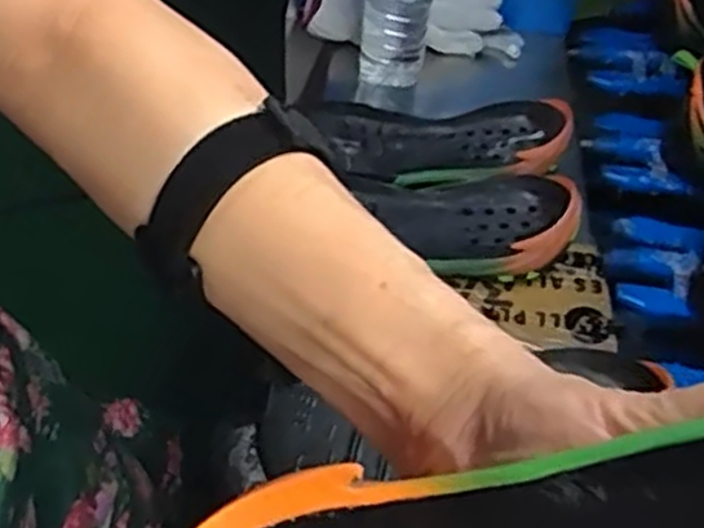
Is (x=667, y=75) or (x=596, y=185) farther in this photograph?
(x=667, y=75)

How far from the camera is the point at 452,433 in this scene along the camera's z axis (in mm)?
245

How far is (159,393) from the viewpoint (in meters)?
0.81

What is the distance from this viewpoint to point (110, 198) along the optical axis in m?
0.32

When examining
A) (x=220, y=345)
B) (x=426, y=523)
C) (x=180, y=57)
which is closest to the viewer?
(x=426, y=523)

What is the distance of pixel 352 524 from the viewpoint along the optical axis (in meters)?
0.24

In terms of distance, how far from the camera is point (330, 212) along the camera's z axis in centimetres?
28.3

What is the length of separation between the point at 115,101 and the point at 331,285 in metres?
0.10

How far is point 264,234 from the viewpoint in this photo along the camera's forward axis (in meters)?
0.28

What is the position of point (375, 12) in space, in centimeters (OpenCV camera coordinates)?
(2.0, -22.4, 77.4)

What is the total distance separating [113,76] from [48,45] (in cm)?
3.0

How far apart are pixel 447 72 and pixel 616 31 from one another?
19.8 cm

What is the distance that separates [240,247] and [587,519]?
13.9 cm

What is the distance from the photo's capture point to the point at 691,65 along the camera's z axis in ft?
2.54

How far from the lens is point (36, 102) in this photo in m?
0.32

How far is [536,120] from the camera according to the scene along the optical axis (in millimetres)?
774

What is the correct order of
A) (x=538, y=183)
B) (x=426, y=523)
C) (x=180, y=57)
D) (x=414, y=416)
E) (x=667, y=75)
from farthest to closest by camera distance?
(x=667, y=75), (x=538, y=183), (x=180, y=57), (x=414, y=416), (x=426, y=523)

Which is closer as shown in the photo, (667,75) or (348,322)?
(348,322)

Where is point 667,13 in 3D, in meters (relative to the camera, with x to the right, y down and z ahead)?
(0.328, -0.263, 0.930)

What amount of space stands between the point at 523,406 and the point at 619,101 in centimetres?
75.3

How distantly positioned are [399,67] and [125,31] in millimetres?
548

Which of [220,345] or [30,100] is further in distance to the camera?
[220,345]

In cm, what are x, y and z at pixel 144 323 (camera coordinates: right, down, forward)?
(-19.4, 5.4, 81.2)
